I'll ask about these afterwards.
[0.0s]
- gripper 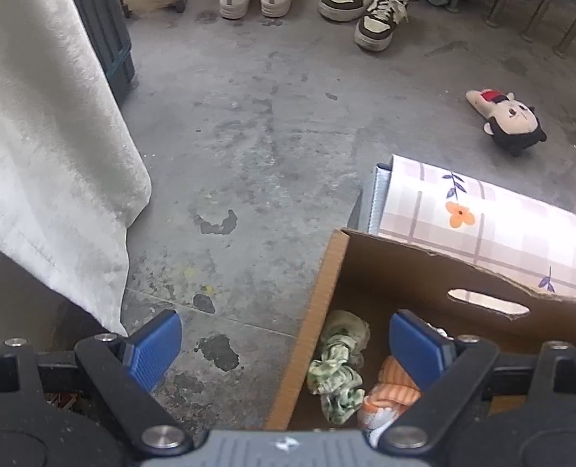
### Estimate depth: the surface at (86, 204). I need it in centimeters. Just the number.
60.8

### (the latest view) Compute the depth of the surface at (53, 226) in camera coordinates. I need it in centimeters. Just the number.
49.6

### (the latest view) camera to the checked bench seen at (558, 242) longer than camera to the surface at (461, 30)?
No.

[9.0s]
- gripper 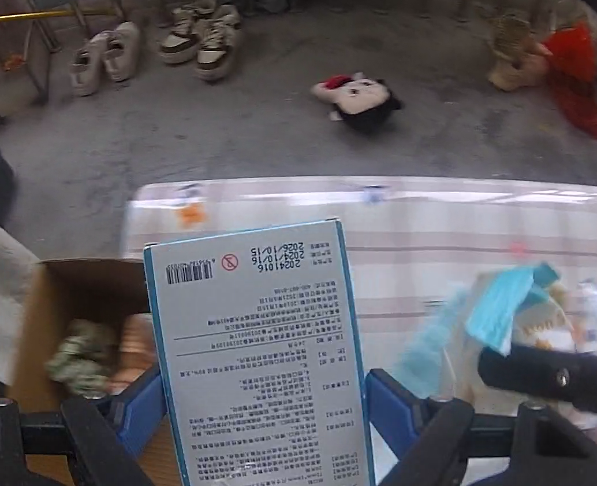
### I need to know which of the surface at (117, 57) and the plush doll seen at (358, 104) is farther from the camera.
surface at (117, 57)

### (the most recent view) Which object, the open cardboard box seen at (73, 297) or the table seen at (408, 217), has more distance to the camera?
table

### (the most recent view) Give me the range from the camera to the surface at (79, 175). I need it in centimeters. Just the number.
106.7

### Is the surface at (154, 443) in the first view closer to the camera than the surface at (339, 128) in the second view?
Yes.

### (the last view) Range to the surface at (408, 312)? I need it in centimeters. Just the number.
44.4

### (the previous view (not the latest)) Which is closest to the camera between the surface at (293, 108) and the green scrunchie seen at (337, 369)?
green scrunchie seen at (337, 369)

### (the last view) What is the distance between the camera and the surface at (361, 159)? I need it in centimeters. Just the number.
105.3

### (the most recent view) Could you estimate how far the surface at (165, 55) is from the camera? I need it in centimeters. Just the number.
119.8

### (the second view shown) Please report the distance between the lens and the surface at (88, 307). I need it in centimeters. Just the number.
44.3

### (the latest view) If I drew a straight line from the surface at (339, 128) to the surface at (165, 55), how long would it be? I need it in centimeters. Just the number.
59.0

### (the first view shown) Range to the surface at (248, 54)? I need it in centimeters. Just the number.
104.2

